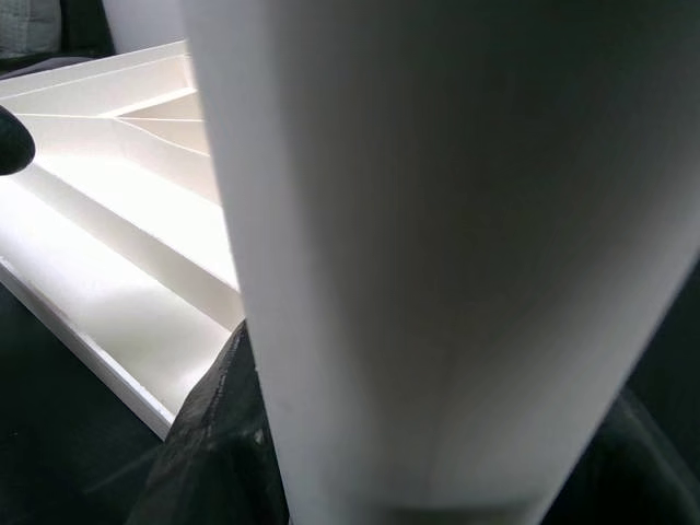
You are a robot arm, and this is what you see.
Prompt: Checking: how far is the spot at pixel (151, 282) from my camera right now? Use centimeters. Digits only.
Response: 23

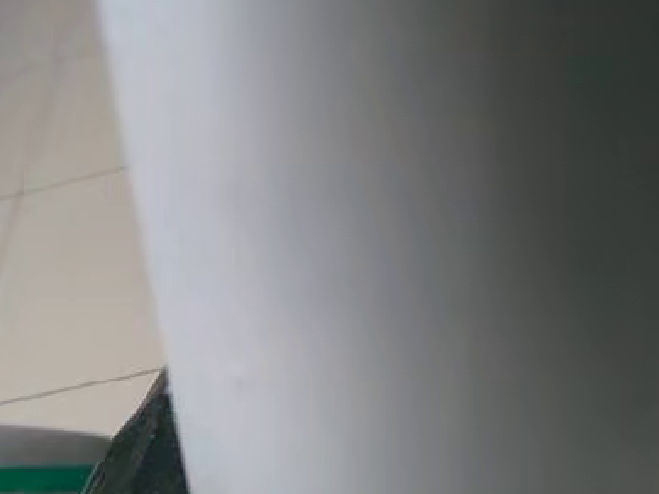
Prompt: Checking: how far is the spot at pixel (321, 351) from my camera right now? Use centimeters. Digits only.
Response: 5

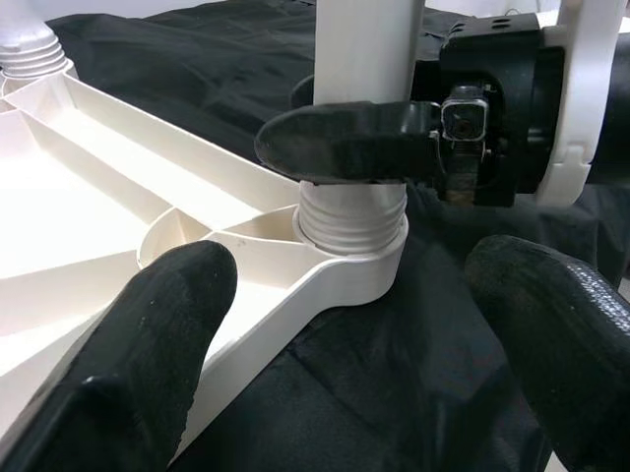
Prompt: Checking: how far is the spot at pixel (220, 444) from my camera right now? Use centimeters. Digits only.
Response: 15

